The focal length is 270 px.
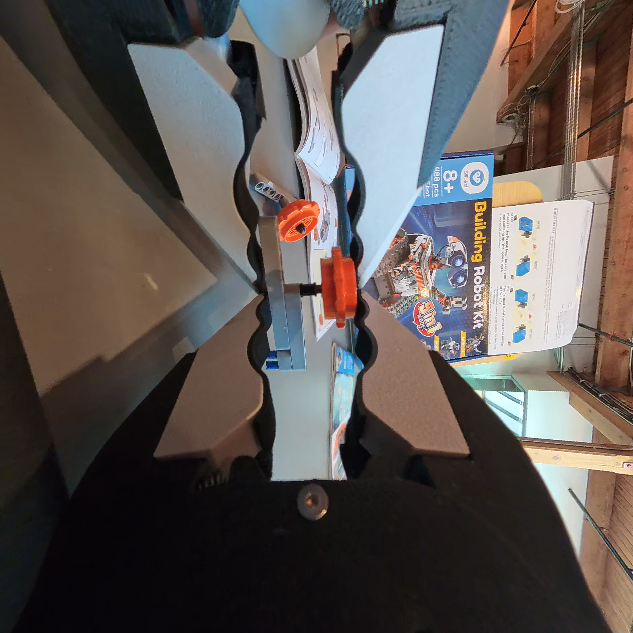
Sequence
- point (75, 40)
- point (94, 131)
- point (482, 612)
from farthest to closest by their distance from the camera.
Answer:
point (94, 131) > point (75, 40) > point (482, 612)

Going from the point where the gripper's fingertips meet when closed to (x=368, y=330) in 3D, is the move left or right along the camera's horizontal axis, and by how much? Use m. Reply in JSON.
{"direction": "right", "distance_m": 0.022}

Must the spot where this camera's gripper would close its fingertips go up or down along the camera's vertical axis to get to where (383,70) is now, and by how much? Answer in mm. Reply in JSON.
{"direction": "up", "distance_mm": 49}

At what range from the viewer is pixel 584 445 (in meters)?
2.64

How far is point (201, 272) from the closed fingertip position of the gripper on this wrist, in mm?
60

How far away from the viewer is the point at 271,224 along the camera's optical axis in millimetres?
114

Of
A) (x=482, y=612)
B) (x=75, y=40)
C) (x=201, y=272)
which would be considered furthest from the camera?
(x=201, y=272)

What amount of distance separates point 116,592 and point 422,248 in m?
0.43

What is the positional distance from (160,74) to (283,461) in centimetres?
22.2

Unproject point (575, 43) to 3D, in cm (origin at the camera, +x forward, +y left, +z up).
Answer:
(315.1, -306.8, 323.6)

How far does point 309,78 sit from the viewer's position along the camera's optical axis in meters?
0.26

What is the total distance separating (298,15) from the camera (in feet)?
0.25

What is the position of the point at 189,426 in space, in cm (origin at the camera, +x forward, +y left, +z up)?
(6.8, 3.2, -2.8)

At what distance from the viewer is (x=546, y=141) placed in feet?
15.88

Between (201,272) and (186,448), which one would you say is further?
(201,272)

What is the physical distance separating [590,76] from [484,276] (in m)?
5.90

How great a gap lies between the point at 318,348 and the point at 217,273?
0.17 metres

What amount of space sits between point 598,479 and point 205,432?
19.128ft

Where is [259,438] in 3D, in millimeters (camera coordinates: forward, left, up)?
(73, 16, -33)

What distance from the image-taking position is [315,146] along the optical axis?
26.7 cm

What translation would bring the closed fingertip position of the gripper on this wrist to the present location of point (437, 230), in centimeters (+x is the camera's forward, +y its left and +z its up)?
(24.6, -18.4, 11.6)

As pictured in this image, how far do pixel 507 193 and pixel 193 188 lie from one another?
1.873 ft

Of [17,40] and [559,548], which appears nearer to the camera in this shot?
[559,548]

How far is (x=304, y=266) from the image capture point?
26.6cm

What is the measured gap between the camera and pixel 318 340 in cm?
30.2

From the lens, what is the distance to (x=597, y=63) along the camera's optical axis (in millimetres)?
3644

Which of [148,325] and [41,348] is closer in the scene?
[41,348]
